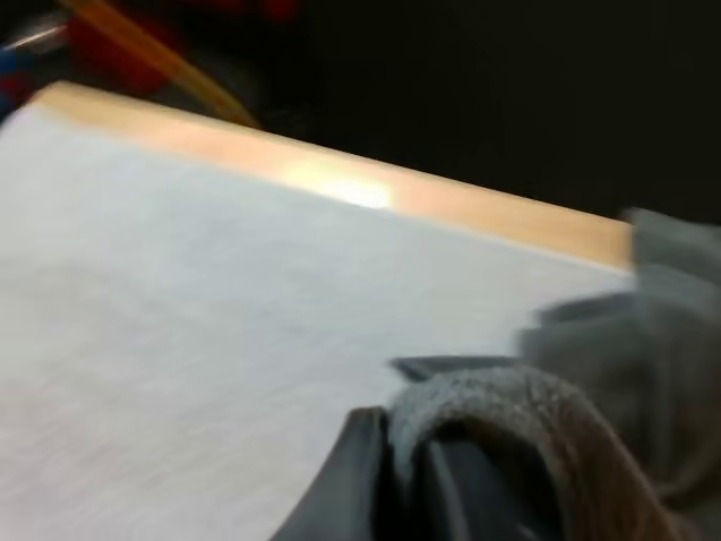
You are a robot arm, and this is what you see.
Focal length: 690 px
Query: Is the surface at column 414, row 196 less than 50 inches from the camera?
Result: Yes.
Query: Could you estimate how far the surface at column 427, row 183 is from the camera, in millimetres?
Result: About 694 millimetres.
